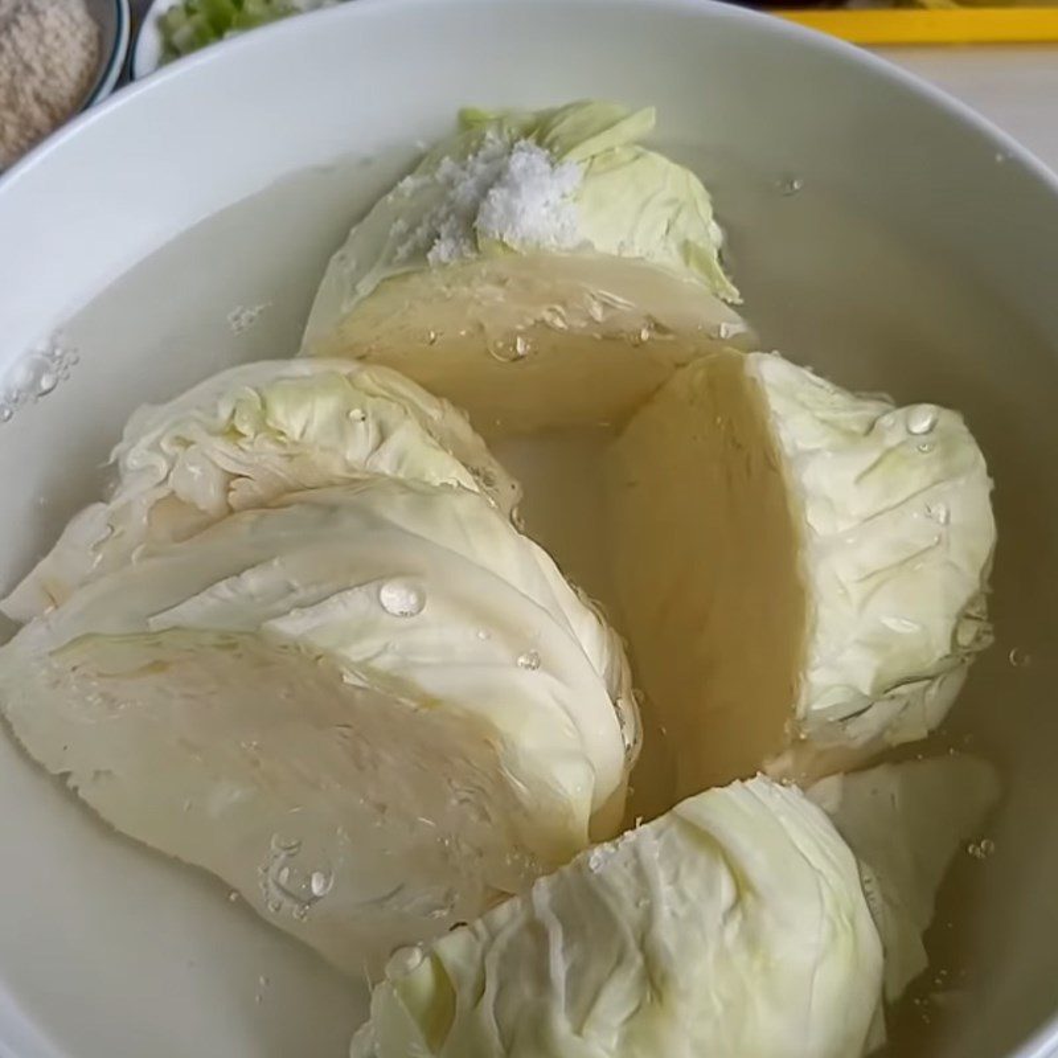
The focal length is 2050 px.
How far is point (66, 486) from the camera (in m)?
0.696
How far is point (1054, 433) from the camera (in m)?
0.677
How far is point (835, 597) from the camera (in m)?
0.605
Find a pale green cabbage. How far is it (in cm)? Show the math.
Location: (794, 566)
Opposite edges: (758, 356), (829, 769)
Size in the image = sqrt((829 - 758)**2 + (769 - 356)**2) = 419 px
Physical size ~ 13.0 cm
Depth = focal length * physical size / size in the image = 2050 * 13.0 / 419 = 63.6 cm
